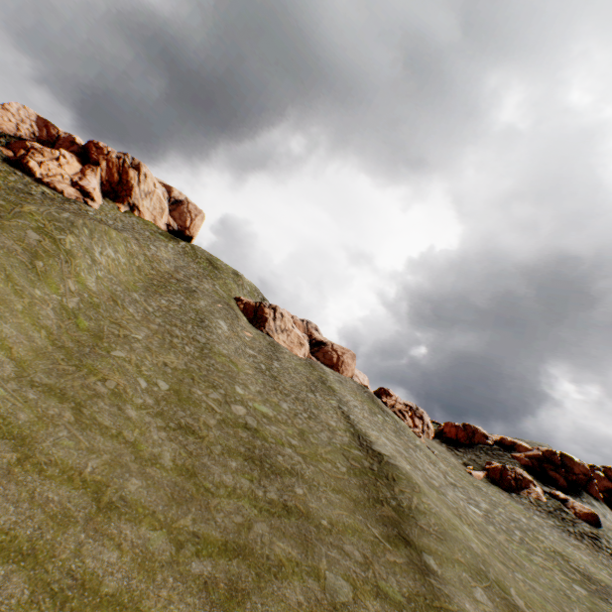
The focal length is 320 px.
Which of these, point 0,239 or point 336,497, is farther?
point 0,239

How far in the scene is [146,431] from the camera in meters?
15.9

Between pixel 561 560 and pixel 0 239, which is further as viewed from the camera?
pixel 561 560

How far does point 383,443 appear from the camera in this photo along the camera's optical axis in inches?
1149

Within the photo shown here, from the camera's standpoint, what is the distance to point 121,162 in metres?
60.7

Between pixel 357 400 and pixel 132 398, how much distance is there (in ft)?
101

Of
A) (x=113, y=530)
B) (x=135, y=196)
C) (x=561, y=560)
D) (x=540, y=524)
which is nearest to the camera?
(x=113, y=530)

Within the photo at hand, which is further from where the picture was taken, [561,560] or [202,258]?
[202,258]

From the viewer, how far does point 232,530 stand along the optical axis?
12866 mm

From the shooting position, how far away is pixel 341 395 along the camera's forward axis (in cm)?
4043

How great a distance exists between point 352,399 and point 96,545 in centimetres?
3445

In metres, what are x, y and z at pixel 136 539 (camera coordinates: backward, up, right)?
(-10.43, -7.77, -5.65)

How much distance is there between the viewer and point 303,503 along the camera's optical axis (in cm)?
1645

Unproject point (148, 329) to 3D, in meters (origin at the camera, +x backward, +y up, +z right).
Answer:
(-26.77, -2.06, -13.34)

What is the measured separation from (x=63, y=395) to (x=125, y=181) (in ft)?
194

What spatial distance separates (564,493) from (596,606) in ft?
94.0

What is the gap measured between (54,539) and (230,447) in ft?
33.2

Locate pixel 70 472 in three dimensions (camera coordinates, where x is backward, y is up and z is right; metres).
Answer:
(-11.35, -6.04, -8.49)

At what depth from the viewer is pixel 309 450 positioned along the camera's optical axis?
74.5ft

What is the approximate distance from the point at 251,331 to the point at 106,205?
3601cm

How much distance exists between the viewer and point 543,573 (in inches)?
911

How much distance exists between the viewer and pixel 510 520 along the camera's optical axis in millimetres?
31653

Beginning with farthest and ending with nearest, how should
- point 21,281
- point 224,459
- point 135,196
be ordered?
1. point 135,196
2. point 21,281
3. point 224,459
